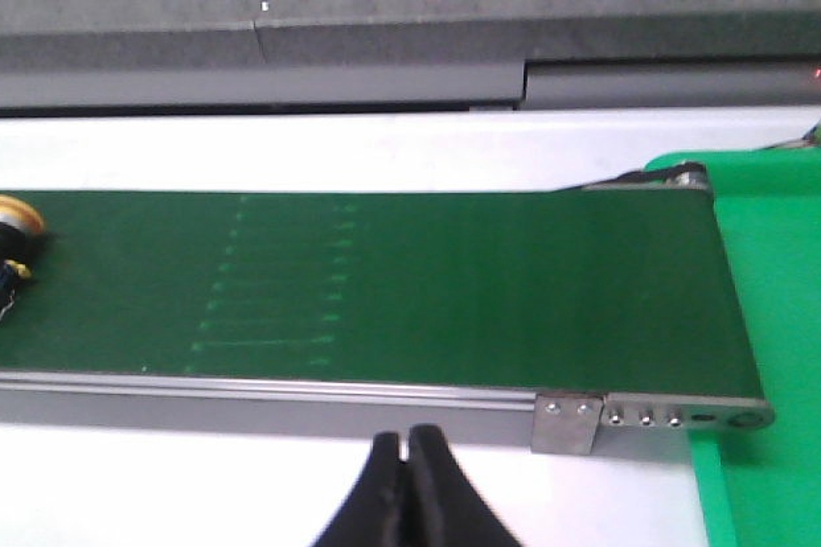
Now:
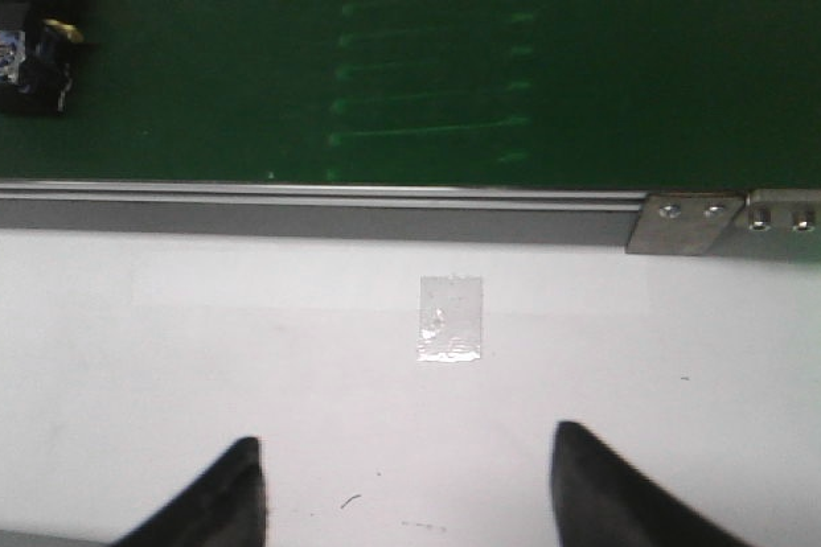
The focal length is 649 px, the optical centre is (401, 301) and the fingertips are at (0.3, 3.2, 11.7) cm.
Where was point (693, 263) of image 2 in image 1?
[583, 462]
